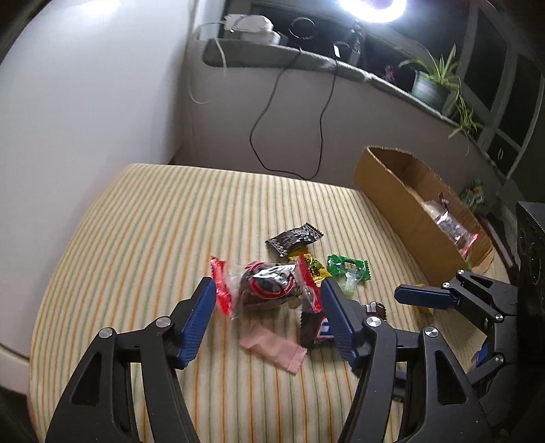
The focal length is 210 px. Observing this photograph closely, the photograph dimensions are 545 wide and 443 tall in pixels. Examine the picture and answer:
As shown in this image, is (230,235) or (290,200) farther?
(290,200)

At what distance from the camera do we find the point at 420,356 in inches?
1.99

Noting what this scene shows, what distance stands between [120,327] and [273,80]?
54.2cm

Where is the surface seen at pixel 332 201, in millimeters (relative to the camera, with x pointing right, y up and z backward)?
(86, 33, -268)

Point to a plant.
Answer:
(433,82)

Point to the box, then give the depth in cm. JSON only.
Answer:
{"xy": [392, 198], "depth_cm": 24.8}

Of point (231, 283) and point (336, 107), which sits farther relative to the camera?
point (336, 107)

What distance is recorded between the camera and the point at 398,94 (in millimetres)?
422

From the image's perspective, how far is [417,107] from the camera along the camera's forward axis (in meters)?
0.438

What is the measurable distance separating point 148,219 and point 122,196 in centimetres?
5.8

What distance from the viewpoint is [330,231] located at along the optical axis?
0.228 metres

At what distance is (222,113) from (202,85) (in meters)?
0.096

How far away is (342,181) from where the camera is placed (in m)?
0.645

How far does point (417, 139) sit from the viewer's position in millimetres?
514

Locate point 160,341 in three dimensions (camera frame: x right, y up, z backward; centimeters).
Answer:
(-3.9, -4.2, -6.0)

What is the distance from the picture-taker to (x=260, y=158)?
569mm

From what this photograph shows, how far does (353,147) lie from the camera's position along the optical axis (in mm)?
555

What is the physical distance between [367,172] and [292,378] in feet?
0.925

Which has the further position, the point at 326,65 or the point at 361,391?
the point at 326,65
